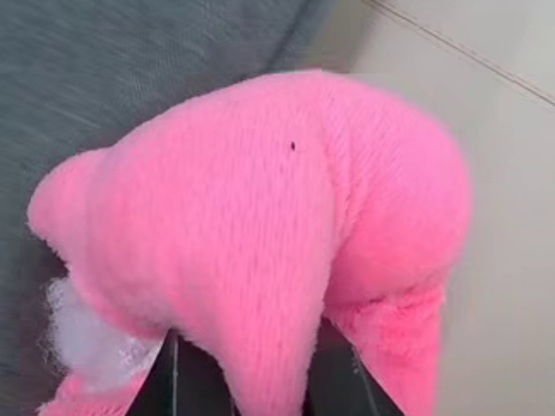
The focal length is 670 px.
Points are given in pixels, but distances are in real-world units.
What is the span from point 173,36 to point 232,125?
3.12 inches

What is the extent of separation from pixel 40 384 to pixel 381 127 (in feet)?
0.235

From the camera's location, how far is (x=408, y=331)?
0.337 ft

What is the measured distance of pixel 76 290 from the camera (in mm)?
106

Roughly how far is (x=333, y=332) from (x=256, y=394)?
17 millimetres

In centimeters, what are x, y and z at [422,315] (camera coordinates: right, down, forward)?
(2.1, 1.6, 10.4)

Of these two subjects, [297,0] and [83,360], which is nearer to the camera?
[83,360]

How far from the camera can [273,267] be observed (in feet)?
0.234

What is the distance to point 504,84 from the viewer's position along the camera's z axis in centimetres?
20.3

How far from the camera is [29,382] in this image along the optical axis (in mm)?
112

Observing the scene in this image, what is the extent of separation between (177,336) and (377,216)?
31 millimetres

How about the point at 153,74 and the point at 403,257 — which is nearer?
the point at 403,257

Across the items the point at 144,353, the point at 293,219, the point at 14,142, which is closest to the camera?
the point at 293,219

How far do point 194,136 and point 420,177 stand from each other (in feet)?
0.106

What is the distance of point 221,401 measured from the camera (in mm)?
67

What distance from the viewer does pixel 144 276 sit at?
8.0 cm

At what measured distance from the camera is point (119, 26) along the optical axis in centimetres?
15.3

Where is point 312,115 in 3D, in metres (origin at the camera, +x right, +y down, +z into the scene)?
(0.004, -0.012, 0.088)

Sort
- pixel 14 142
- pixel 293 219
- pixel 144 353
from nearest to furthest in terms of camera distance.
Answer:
pixel 293 219 → pixel 144 353 → pixel 14 142

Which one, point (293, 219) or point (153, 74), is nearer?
point (293, 219)

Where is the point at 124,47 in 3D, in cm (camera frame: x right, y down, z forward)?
(-3.5, -3.6, 15.1)

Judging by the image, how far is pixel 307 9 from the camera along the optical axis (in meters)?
0.172

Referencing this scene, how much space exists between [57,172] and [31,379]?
37 millimetres
